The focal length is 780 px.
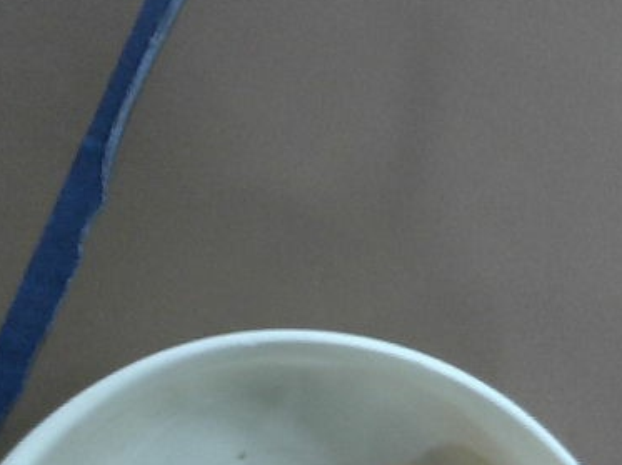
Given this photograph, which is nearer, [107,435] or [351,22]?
[107,435]

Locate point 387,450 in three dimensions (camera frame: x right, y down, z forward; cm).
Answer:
(1.6, 4.6, 16.6)

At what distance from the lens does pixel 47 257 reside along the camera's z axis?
172 mm

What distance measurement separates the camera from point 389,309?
0.579 ft

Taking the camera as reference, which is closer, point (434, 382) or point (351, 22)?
point (434, 382)

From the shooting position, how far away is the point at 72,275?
172mm

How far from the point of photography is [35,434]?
13.0 cm

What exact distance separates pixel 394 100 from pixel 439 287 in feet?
0.144

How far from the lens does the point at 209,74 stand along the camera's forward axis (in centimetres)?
17.6

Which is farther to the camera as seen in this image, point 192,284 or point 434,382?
point 192,284

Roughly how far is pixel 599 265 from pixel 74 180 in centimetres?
12.1

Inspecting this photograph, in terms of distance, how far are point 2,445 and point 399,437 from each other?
0.285ft

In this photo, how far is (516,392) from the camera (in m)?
0.178

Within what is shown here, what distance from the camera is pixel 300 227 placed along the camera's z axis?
176mm

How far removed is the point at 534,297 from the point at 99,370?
0.326 ft

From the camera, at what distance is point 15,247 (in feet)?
0.562

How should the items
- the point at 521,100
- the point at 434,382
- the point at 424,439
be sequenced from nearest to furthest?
the point at 434,382, the point at 424,439, the point at 521,100

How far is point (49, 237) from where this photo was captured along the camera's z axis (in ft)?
0.564

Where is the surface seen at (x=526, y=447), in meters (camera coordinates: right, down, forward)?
(0.039, 0.039, 0.142)

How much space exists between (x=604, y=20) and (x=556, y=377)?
0.273 feet

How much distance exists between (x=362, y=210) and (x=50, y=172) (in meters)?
0.071

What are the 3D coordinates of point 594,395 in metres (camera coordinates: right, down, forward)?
(0.064, 0.037, 0.179)

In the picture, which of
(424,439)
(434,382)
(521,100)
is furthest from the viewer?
(521,100)
